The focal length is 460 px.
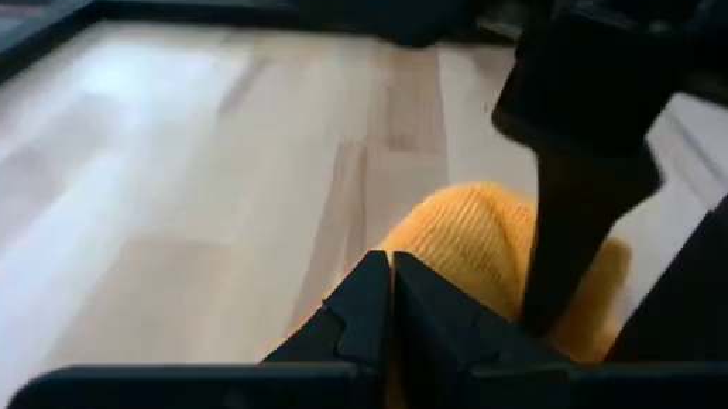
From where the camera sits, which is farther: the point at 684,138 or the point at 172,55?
the point at 172,55

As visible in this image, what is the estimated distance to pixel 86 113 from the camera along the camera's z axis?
0.861 ft

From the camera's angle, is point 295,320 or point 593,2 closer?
point 593,2

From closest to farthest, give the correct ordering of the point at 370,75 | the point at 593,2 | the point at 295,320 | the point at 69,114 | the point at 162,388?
1. the point at 162,388
2. the point at 593,2
3. the point at 295,320
4. the point at 69,114
5. the point at 370,75

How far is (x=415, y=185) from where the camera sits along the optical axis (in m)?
0.224

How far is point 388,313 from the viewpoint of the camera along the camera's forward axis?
0.077 metres

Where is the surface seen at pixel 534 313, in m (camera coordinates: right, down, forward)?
(0.043, 0.028, 0.118)

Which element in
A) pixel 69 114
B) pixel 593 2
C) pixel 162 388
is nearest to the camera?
pixel 162 388

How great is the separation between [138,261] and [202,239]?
2.6 centimetres

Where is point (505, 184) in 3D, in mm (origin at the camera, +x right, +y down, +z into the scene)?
(70, -10, 228)

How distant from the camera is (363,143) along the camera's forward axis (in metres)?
0.250

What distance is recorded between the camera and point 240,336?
0.516 feet

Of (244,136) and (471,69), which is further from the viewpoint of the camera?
(471,69)

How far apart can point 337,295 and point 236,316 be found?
96 mm

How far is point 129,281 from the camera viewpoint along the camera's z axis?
6.80 inches

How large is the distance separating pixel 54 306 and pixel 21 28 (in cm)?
25.7

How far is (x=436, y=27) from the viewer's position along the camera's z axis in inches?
3.18

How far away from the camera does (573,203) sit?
0.317ft

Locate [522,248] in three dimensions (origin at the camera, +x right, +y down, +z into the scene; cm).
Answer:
(4.1, 1.2, 12.1)

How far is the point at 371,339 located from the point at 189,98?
257 millimetres

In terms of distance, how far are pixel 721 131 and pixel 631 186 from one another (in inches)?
9.89

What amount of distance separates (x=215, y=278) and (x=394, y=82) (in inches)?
7.40

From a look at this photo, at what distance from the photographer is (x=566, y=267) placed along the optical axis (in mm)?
108
